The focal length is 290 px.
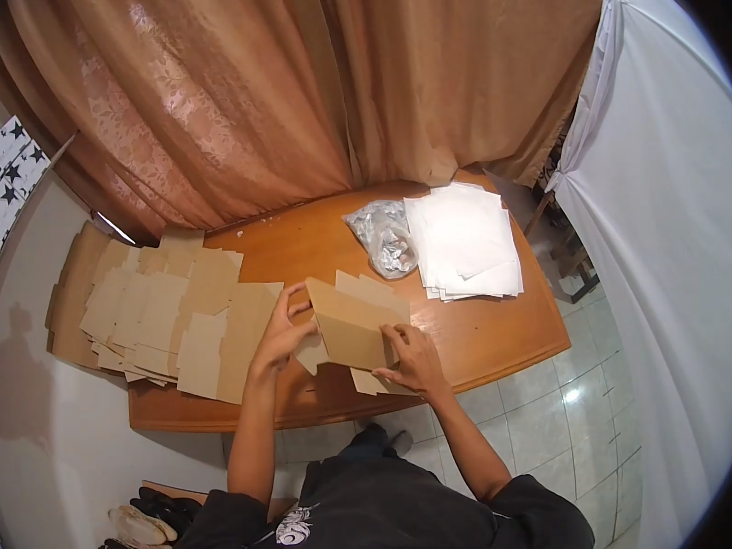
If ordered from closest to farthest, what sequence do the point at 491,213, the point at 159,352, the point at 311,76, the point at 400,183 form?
the point at 311,76 → the point at 159,352 → the point at 491,213 → the point at 400,183

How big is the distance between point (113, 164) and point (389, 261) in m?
0.913

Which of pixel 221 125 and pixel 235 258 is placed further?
pixel 235 258

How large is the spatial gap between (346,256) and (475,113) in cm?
65.2

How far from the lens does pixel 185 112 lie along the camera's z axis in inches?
20.63

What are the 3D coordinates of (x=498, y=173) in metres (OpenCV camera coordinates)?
(0.585, -0.433, 1.084)

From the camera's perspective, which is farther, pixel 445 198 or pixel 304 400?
pixel 445 198

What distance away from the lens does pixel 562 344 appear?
0.707 m

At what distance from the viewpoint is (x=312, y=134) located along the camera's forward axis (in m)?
0.755

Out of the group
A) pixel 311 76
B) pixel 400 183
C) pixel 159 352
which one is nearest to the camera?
pixel 311 76

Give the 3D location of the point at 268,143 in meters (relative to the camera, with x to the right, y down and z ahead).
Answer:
(-0.269, -0.373, 0.707)

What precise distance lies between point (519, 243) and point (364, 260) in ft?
1.699

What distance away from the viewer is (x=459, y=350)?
2.459 feet

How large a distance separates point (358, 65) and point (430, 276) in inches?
24.30

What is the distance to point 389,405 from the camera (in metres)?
0.706

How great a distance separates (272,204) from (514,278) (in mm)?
868

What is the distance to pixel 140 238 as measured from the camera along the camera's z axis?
2.897ft

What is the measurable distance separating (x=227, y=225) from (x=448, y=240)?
824 mm

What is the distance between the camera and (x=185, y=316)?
783 mm

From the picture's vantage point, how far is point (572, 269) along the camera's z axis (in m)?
1.453

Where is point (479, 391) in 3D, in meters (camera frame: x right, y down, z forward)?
(0.554, 0.551, 1.201)

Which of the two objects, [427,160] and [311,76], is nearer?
[311,76]

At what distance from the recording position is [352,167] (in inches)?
36.54
